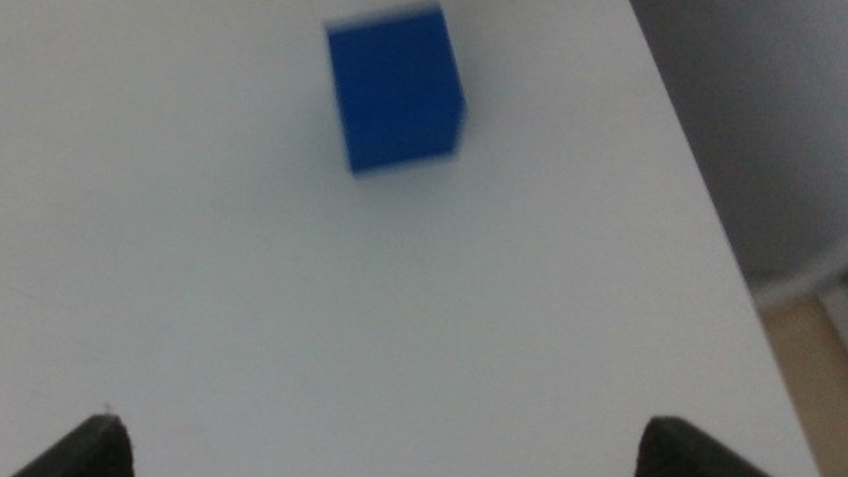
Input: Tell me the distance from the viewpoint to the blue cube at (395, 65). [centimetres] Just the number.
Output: 33.0
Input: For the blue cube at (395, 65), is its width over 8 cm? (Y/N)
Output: N.
